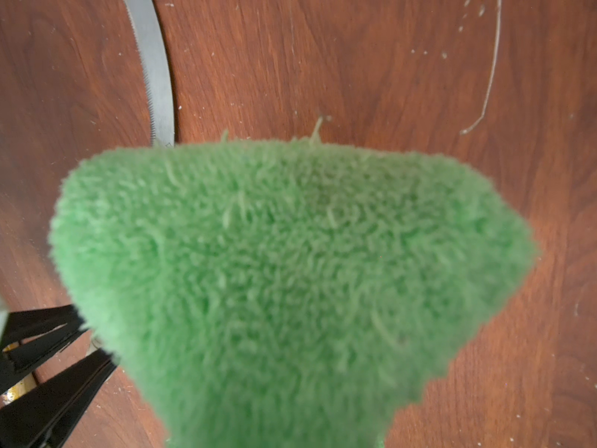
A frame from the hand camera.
The actual distance between the point at <570, 156> and the blade at <154, 77> is close to 19 cm.
A straight line from the point at <8, 60> to the point at <584, 379> would be 36 cm long.
Depth-wise, of the point at <461, 50> and the blade at <154, 77>, the nearer is the point at <461, 50>.
Looking through the camera, the point at <508, 180> is about 11 cm away.
The range from the camera to the point at <8, 60> is 14 cm.
Of the point at <532, 288> and the point at <30, 244>, the one farther from the camera is the point at <30, 244>.
The camera is separated from the point at <584, 379> by 13 cm.
In camera coordinates, the point at <570, 156> has a depth of 11 cm.
